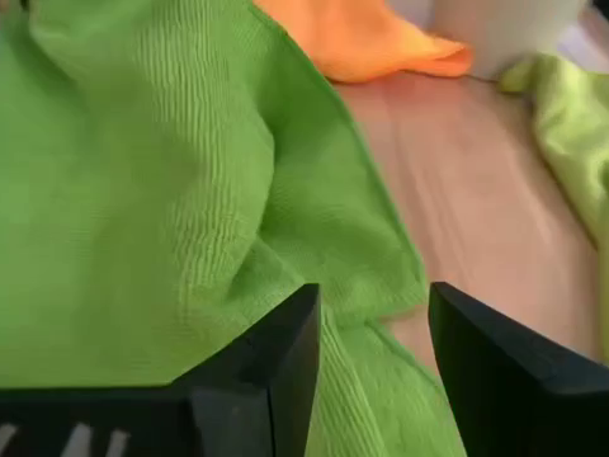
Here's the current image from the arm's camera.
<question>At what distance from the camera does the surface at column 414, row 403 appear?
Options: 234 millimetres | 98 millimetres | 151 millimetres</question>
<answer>151 millimetres</answer>
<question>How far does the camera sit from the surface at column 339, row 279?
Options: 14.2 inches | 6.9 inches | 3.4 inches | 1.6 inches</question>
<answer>6.9 inches</answer>
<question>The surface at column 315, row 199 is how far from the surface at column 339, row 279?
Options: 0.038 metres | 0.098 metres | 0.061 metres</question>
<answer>0.038 metres</answer>
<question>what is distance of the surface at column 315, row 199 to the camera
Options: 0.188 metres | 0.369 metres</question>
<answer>0.188 metres</answer>
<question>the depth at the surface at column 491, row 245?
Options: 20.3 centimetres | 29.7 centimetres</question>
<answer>20.3 centimetres</answer>
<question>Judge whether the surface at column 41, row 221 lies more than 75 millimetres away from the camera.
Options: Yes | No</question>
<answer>Yes</answer>
